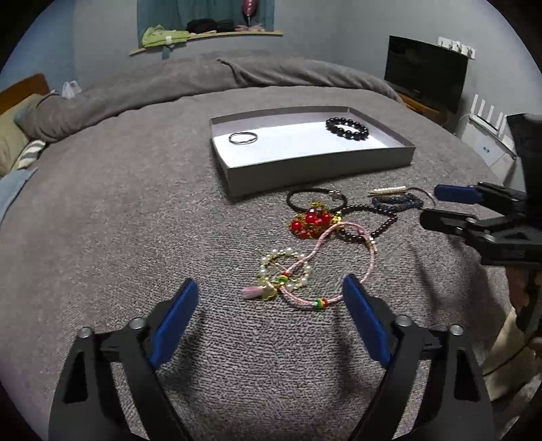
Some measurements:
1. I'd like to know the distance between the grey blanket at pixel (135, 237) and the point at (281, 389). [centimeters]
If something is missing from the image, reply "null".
19.0 centimetres
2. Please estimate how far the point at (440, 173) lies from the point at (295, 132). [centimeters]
27.0 centimetres
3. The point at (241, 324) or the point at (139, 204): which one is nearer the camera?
the point at (241, 324)
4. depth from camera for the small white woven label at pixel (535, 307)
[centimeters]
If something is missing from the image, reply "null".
null
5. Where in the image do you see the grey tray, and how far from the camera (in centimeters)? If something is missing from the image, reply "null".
(318, 171), 22.5 centimetres
